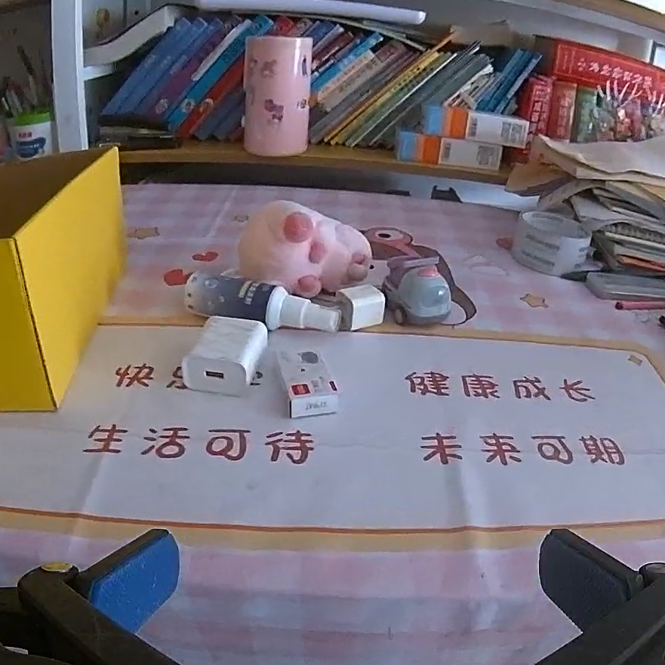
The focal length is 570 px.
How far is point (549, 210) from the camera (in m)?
0.627
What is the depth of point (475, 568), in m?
0.258
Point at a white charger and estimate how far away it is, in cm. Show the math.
Pixel: (225, 355)
Edges: (190, 350), (259, 361)
Apparent size = sqrt((259 - 190)^2 + (361 - 350)^2) = 70 px
Real size ≈ 4.3 cm
Depth = focal length * real size / apparent size = 570 * 4.3 / 70 = 35.0 cm
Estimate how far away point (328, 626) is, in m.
0.252
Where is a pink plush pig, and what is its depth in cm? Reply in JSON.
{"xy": [303, 250], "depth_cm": 40.7}
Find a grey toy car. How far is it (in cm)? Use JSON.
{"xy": [417, 291], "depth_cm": 41.3}
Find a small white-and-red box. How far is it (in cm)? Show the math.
Pixel: (308, 382)
Edges: (284, 387), (329, 375)
Apparent size = sqrt((329 - 284)^2 + (387 - 375)^2) = 47 px
Real size ≈ 2.9 cm
Depth = focal length * real size / apparent size = 570 * 2.9 / 47 = 35.2 cm
